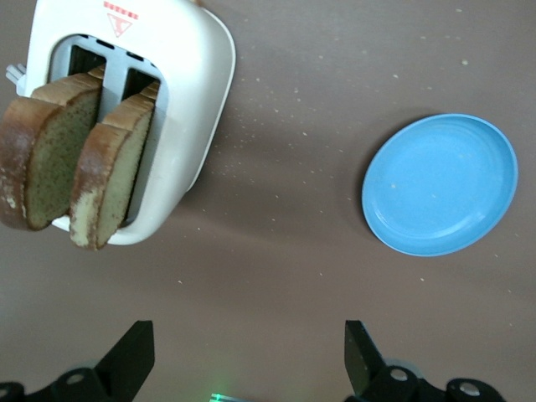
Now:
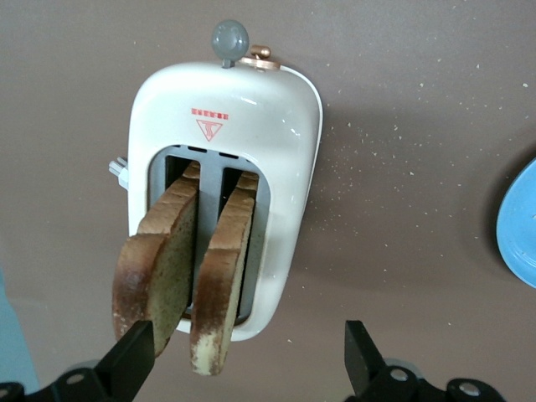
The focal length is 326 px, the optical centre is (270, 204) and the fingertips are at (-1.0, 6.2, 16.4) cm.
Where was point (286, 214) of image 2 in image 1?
[182, 122]
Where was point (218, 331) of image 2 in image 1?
[99, 190]
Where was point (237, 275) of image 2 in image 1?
[126, 160]
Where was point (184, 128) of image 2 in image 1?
[94, 19]
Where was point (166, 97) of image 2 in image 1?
out of view
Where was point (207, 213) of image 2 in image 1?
[107, 109]
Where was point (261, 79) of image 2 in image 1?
out of view
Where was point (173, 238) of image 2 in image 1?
[68, 115]
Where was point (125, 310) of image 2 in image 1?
[6, 160]
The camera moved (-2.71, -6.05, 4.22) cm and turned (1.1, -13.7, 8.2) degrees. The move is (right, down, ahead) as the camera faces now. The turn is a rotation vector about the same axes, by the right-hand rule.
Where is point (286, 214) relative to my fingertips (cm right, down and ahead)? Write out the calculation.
Match in image 1: (182, 122)
Lens distortion: small
With the camera's turn undone = (182, 122) rotated by (-1.1, 13.7, -8.2) degrees = (252, 139)
Shift in y = 139 − 214 = -75 px
Pixels from centre = 139 − 204 = -65 px
Depth = (focal length × move down − pixels from centre × move ahead) / shift = (326 × (-6.05) − (-65) × 4.22) / (-75) = (-1972.3 − (-274.3)) / (-75) = -1698 / (-75) = 22.6 cm
Right of the camera = (x − centre x) × depth / focal length = (286 − 270) × 22.6 / 326 = 1.1 cm
Down from the camera = (y − centre y) × depth / focal length = (214 − 204) × 22.6 / 326 = 0.7 cm
From the fingertips = (right, down, depth) − fingertips = (1.1, 0.7, 22.6) − (-1.0, 6.2, 16.4) = (2.1, -5.5, 6.2) cm
Between the fingers? no
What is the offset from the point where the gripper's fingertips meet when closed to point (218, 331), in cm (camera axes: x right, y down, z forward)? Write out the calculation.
Match in image 1: (99, 190)
Lens distortion: small
With the camera's turn undone = (99, 190) rotated by (-1.1, 13.7, -8.2) degrees = (189, 214)
Shift in y = 214 − 331 = -117 px
Pixels from centre = 214 − 204 = 10 px
Depth = (focal length × move down − pixels from centre × move ahead) / shift = (326 × (-6.05) − 10 × 4.22) / (-117) = (-1972.3 − 42.2) / (-117) = -2014.5 / (-117) = 17.2 cm
Right of the camera = (x − centre x) × depth / focal length = (218 − 270) × 17.2 / 326 = -2.7 cm
Down from the camera = (y − centre y) × depth / focal length = (331 − 204) × 17.2 / 326 = 6.7 cm
From the fingertips = (right, down, depth) − fingertips = (-2.7, 6.7, 17.2) − (-1.0, 6.2, 16.4) = (-1.7, 0.5, 0.8) cm
Between the fingers? maybe
